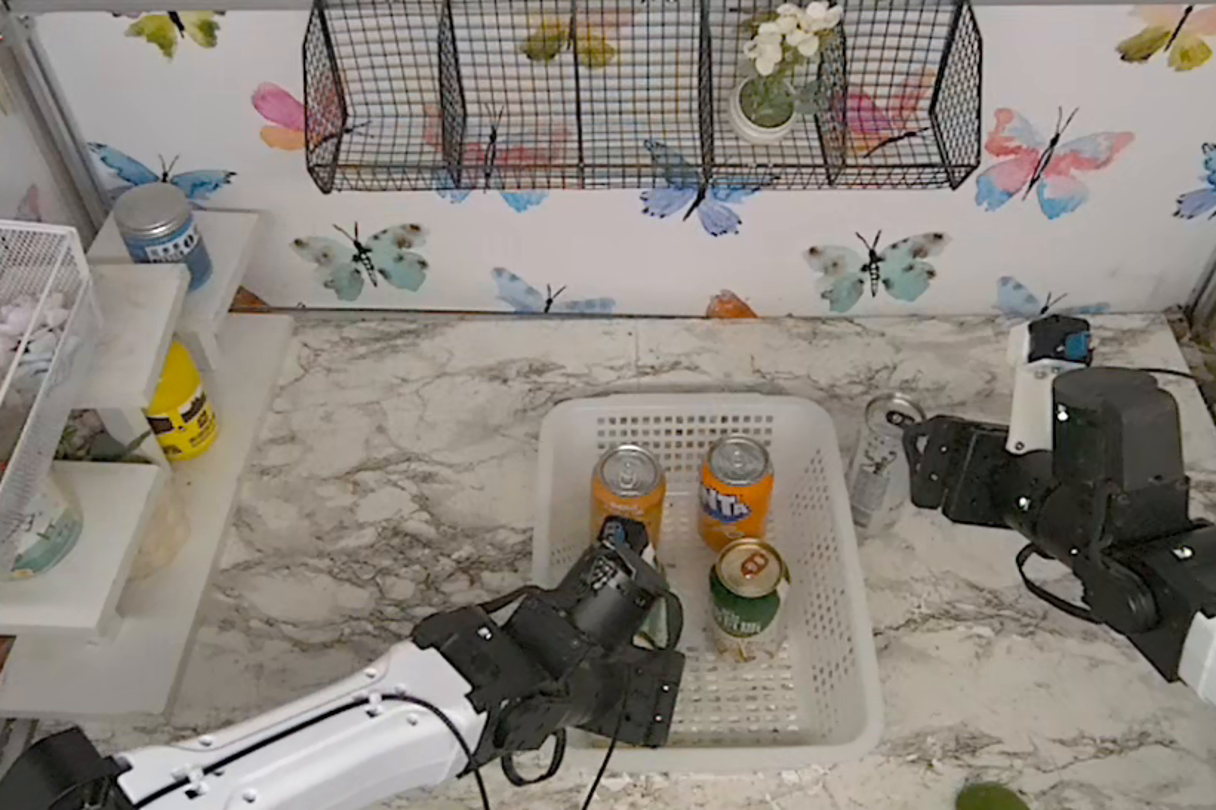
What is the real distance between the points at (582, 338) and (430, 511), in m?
0.27
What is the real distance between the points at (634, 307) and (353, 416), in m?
0.33
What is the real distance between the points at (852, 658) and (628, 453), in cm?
25.0
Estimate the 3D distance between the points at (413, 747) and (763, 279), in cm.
78.8
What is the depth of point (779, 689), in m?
0.95
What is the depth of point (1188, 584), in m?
0.58
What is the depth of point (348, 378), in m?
1.18
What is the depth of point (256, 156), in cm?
110.0
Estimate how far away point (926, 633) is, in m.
0.99
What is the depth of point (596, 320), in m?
1.25
